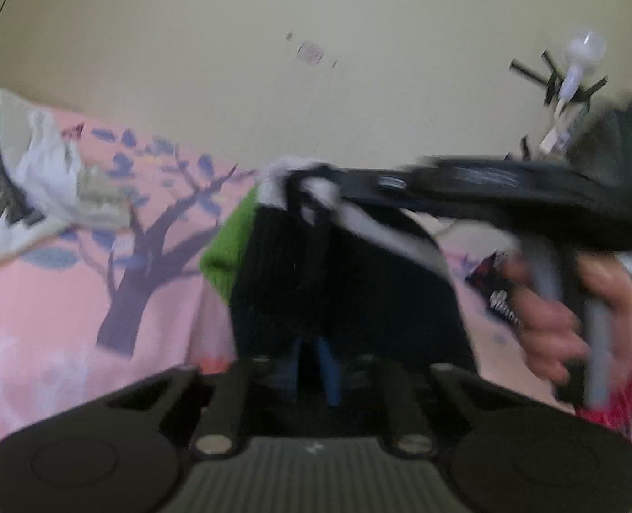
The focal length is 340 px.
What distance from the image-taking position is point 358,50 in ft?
1.416

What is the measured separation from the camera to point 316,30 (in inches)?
15.96

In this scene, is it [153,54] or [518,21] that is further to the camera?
[518,21]

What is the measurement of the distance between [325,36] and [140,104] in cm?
28.4

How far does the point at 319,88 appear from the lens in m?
0.457

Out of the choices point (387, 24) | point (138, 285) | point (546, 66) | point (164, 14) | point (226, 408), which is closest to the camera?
point (226, 408)

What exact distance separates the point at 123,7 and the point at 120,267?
0.395 metres

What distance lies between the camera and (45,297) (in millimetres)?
153

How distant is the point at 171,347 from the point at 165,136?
0.379m

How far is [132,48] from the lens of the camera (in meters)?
0.359

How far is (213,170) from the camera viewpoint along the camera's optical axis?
0.463m

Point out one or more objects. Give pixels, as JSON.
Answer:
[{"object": "small striped garment", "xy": [347, 287]}]

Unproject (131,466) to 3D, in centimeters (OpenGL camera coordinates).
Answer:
(-3.4, -3.9, -4.7)

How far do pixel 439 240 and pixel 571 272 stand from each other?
0.532m

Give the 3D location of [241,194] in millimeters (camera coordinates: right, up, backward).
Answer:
(-98, 83, -436)

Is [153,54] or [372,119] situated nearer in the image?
[153,54]

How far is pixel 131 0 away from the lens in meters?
0.316

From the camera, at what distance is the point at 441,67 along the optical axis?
18.24 inches
